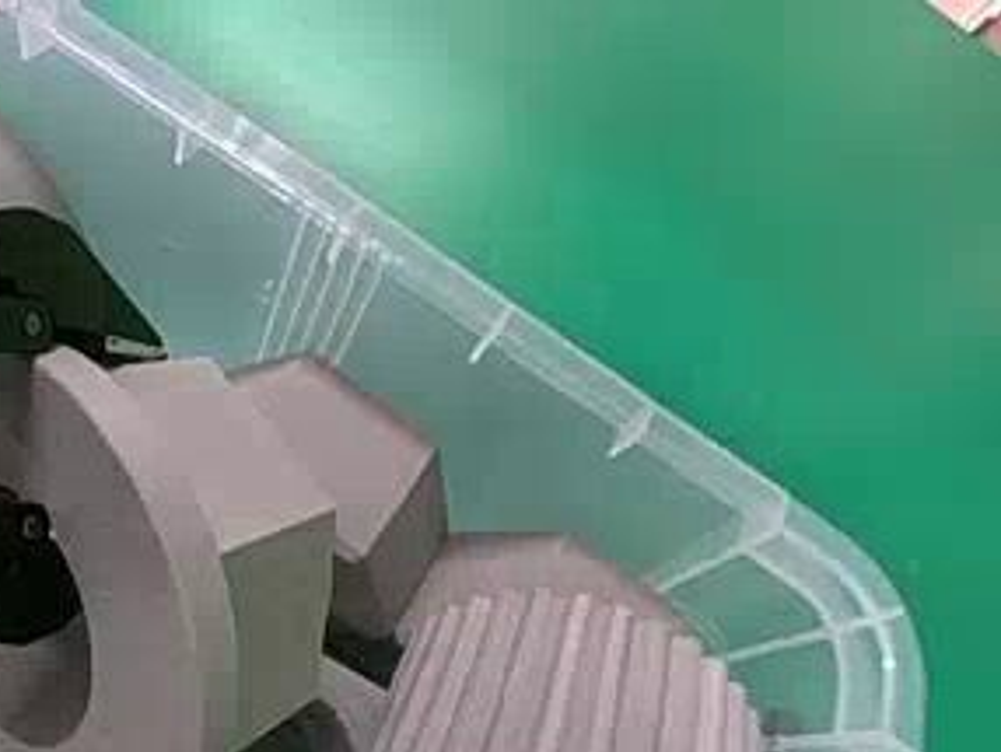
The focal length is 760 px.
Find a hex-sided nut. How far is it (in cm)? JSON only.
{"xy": [372, 459], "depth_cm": 22.6}
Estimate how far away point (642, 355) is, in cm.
43.1
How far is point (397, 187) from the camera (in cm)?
42.9
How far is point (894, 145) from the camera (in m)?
0.64
